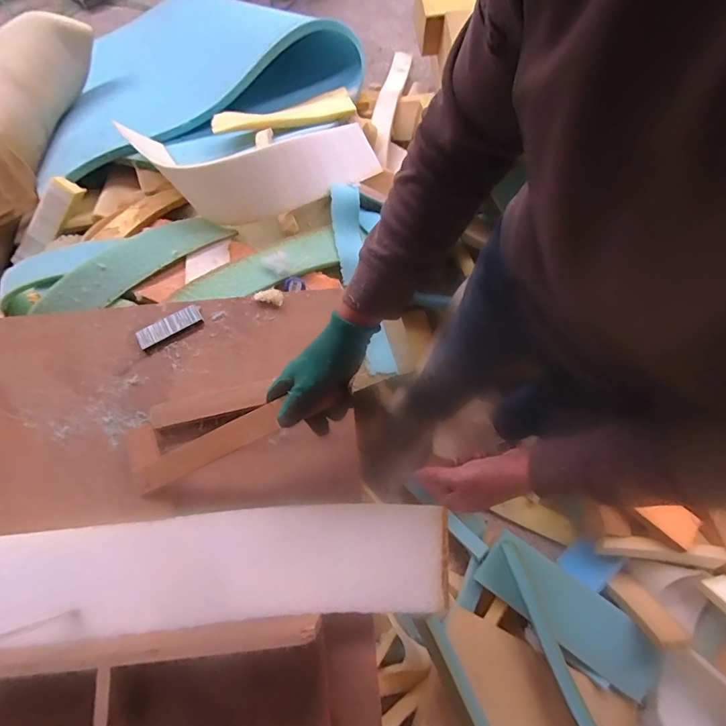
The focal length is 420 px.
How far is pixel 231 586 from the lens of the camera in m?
0.555

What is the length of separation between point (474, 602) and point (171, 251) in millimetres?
1241

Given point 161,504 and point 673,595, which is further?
point 673,595

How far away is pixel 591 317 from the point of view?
0.317 meters

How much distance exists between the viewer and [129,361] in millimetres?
671

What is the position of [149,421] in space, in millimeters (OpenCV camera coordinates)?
(-315, 87, 626)

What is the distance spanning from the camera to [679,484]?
39.1 cm

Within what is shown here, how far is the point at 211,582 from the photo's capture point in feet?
1.847

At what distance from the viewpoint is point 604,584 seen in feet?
3.897

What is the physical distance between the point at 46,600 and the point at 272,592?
285 millimetres

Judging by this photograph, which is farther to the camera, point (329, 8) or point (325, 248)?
point (329, 8)

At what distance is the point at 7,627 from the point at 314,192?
3.671ft

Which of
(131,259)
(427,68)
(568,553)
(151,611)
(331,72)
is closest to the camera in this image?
(151,611)

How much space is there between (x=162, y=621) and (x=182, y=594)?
35 millimetres

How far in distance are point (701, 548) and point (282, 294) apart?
4.076 ft

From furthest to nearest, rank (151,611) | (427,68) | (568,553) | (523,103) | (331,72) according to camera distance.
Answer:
1. (427,68)
2. (331,72)
3. (568,553)
4. (151,611)
5. (523,103)

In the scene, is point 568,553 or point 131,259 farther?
point 568,553

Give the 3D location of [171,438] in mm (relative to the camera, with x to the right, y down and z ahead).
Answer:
(-275, 108, 610)

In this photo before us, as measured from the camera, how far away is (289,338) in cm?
66.5

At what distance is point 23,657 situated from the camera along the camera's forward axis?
0.485m

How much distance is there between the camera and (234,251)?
1116 mm

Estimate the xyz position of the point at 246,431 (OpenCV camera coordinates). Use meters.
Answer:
(-0.166, 0.098, 0.606)

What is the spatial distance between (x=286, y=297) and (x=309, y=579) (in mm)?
415
